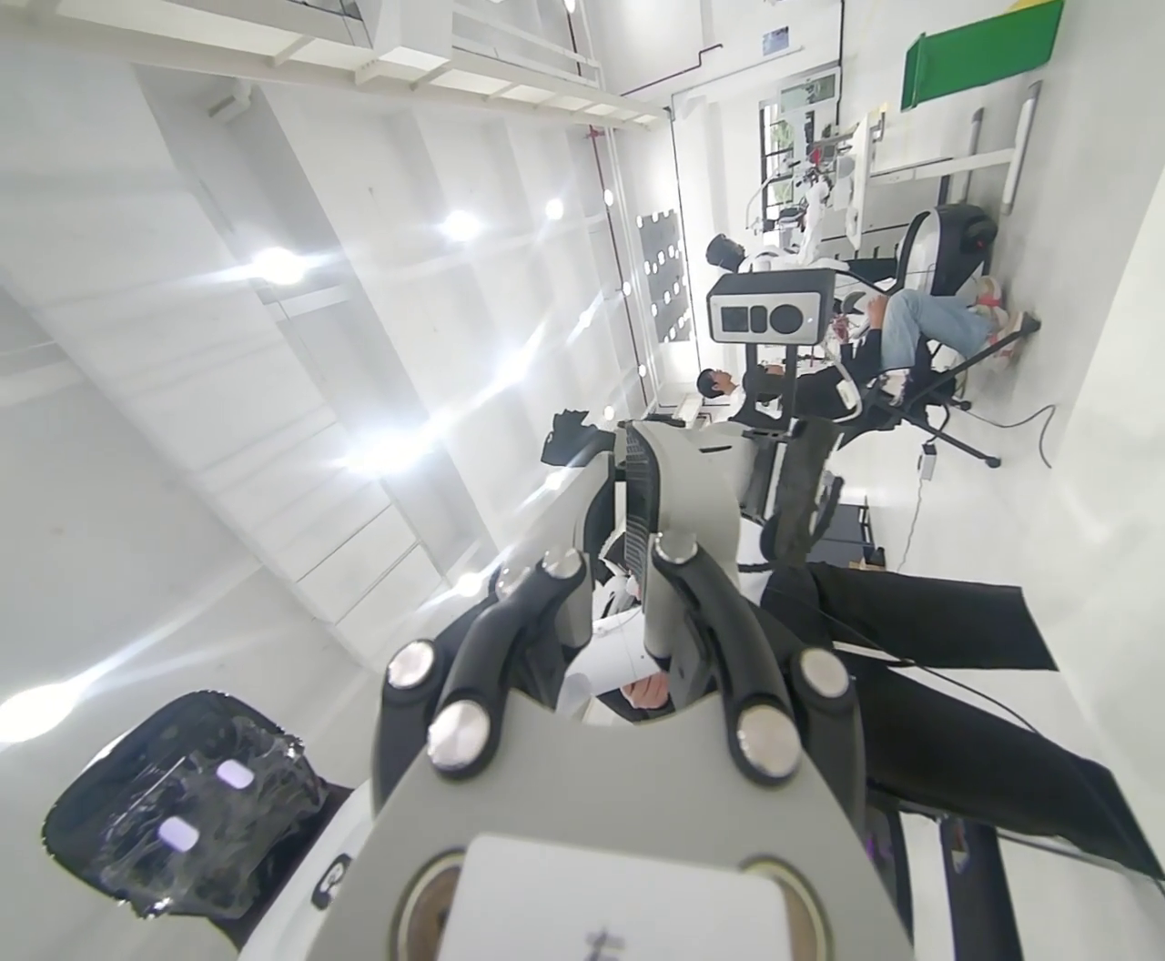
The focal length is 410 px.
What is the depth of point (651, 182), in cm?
574.0
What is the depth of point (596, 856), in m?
0.047
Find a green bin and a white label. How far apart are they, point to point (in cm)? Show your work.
Green bin: at (1008, 45), depth ≈ 161.7 cm
White label: at (528, 899), depth ≈ 4.4 cm
Difference in the image plane ≈ 230.9 cm
Depth difference = 161.7 − 4.4 = 157.3 cm
Straight-line distance = √(difference in the image plane² + depth difference²) = √(230.9² + 157.3²) = 279.4 cm
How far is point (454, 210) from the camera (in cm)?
341.5
